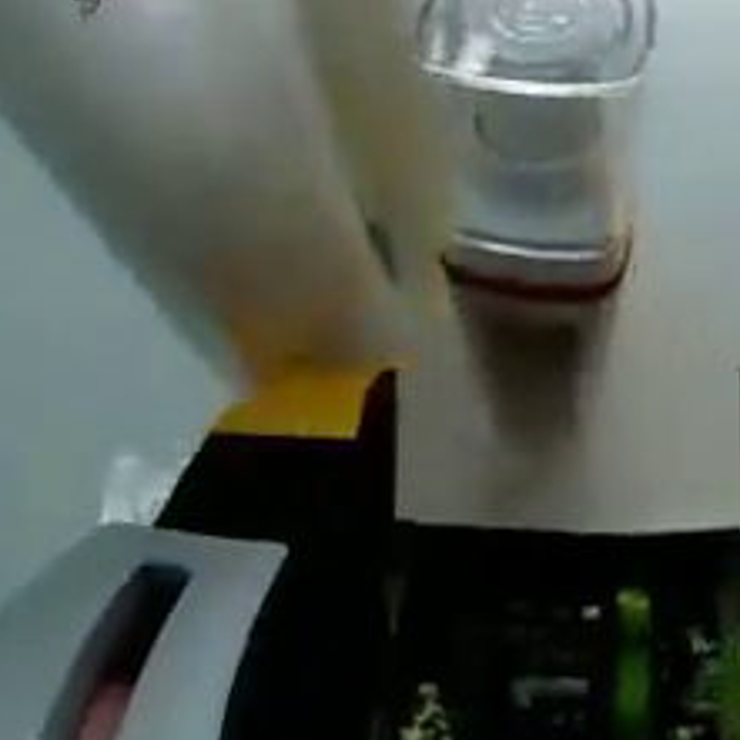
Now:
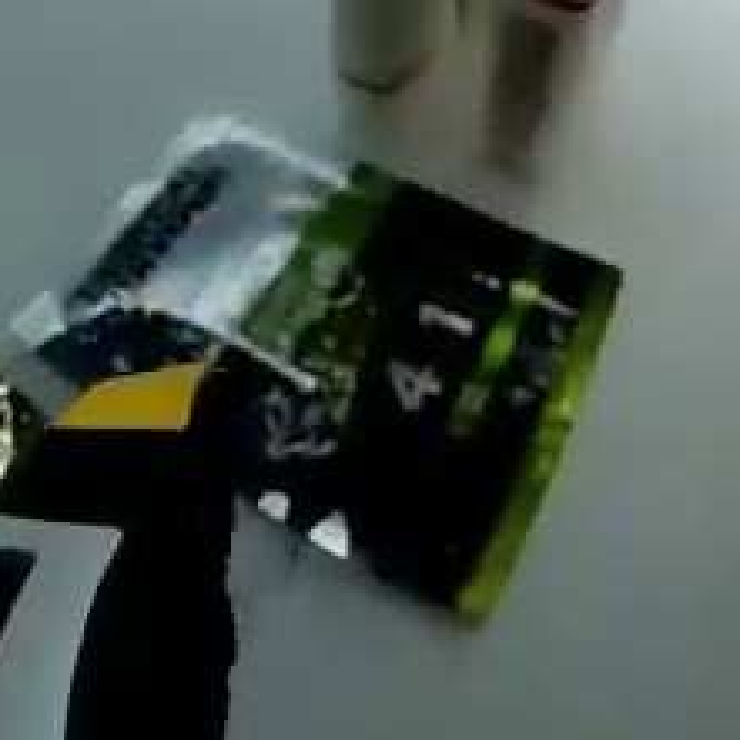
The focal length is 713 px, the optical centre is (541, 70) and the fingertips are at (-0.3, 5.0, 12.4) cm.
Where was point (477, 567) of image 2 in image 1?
out of view
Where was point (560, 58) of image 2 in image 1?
[586, 347]
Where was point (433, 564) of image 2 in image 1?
out of view
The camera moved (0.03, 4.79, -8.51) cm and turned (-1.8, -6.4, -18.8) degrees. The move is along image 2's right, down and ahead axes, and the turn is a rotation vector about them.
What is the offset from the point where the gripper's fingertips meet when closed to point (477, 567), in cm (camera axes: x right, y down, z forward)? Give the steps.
Same point in image 1: out of view, so can't triangulate
Depth ≈ 14.7 cm
Right of the camera ≈ -1.6 cm
Down from the camera ≈ 12.5 cm
From the fingertips = (right, down, depth) − fingertips = (-1.6, 12.5, 14.7) − (-0.3, 5.0, 12.4) = (-1.3, 7.5, 2.3) cm
Between the fingers? no
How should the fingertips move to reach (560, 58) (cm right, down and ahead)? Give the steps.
Same point in image 1: (586, 347)
Lens distortion: significant, but it mostly cancels in the depth
Corrected for the turn = (586, 347) rotated by (1.8, 6.4, 18.8) degrees = (576, 336)
Parallax in y = 336 − 58 = 278 px
Pixels from centre = 336 − 70 = 266 px
Depth = (focal length × move down − pixels from centre × move ahead) ÷ parallax = (713 × 4.79 − 266 × (-8.51)) ÷ 278 = (3415.27 − (-2263.66)) ÷ 278 = 5678.93 ÷ 278 = 20.4 cm
Right of the camera = (x − centre x) × depth ÷ focal length = (560 − 541) × 20.4 ÷ 713 = 0.5 cm
Down from the camera = (y − centre y) × depth ÷ focal length = (58 − 70) × 20.4 ÷ 713 = -0.3 cm
From the fingertips = (right, down, depth) − fingertips = (0.5, -0.3, 20.4) − (-0.3, 5.0, 12.4) = (0.8, -5.3, 8.0) cm
Between the fingers? no
